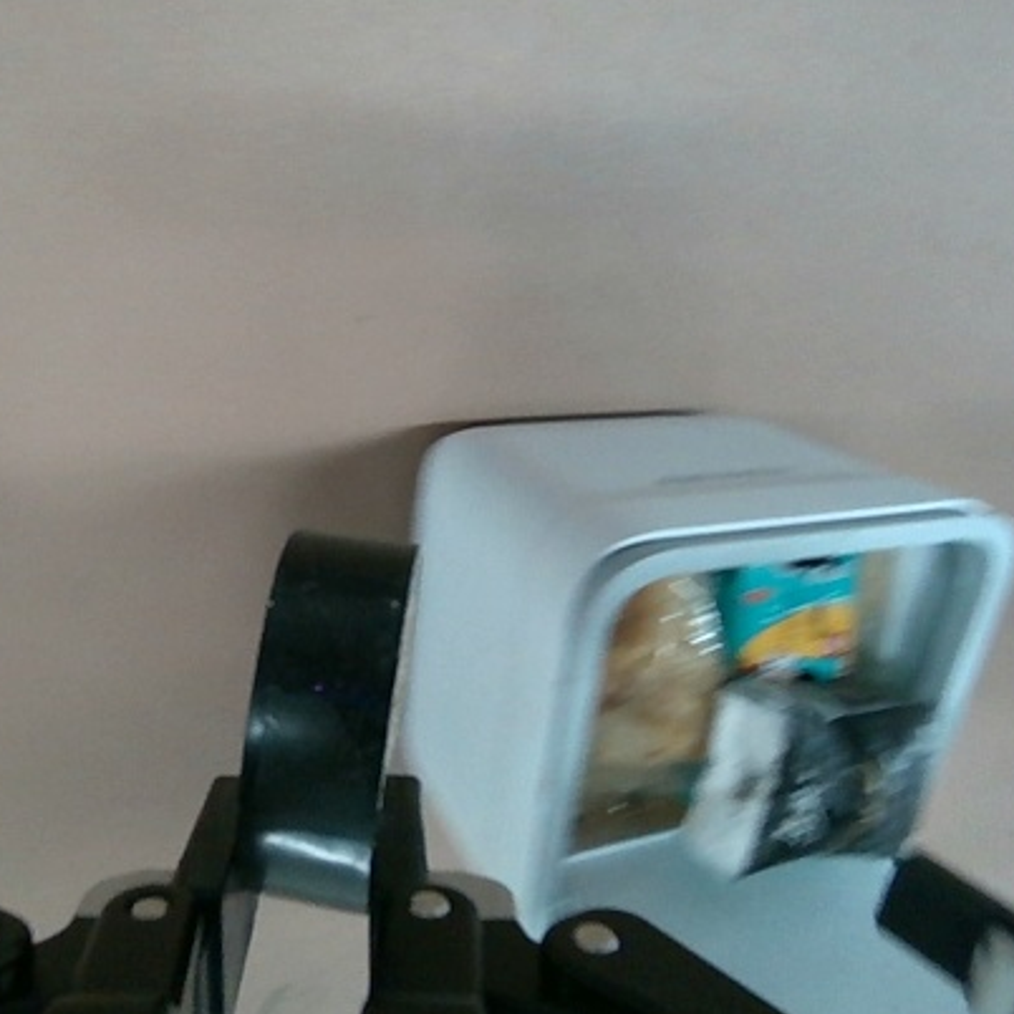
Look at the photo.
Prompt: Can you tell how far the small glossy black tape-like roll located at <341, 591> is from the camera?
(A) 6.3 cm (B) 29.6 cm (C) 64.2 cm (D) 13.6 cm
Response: (D) 13.6 cm

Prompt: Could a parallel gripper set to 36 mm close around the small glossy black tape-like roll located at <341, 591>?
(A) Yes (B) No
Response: (A) Yes

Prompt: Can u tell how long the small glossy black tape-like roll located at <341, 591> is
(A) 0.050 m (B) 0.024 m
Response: (A) 0.050 m

